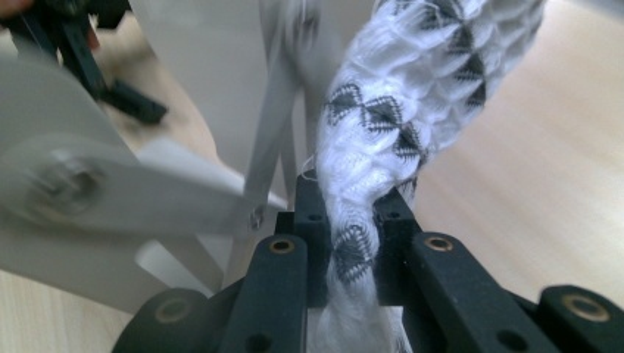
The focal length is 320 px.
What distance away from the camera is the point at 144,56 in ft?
0.98

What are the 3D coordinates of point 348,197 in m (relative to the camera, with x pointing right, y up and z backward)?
(0.009, -0.005, -0.078)

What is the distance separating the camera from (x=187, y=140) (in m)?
0.24

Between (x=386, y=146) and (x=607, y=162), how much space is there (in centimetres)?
24.7

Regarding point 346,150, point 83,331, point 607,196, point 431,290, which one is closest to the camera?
point 431,290

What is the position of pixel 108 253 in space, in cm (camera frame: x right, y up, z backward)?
(-4.1, -1.6, -6.4)

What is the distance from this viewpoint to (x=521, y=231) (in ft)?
0.66

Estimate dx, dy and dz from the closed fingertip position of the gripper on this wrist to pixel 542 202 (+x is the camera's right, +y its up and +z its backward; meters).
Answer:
(0.146, -0.011, -0.101)

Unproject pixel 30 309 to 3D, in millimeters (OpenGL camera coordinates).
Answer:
(-156, -74, -176)

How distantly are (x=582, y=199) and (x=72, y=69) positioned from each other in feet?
1.16

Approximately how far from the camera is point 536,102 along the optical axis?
26.5 centimetres

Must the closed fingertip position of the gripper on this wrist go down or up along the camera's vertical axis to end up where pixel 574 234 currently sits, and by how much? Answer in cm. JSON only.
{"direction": "down", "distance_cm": 3.0}

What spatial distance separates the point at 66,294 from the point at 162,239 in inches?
6.21

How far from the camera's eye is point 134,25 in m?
0.33

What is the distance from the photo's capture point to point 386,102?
82 millimetres

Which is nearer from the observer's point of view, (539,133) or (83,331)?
(83,331)

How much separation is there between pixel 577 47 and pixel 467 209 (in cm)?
23.2

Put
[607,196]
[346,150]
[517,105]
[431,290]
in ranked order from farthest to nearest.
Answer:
[517,105], [607,196], [346,150], [431,290]

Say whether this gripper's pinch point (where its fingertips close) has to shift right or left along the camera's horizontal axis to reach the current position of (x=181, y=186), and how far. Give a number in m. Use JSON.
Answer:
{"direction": "left", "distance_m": 0.037}

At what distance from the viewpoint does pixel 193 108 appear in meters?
0.26

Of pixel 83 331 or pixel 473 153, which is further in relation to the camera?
pixel 473 153

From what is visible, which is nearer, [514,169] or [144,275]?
[144,275]

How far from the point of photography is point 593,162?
0.757 ft

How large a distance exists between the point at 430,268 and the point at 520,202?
191 mm

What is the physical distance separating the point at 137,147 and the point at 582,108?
0.36 meters

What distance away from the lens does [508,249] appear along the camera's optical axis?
19.5 centimetres

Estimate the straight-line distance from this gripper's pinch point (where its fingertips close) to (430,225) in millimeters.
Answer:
116
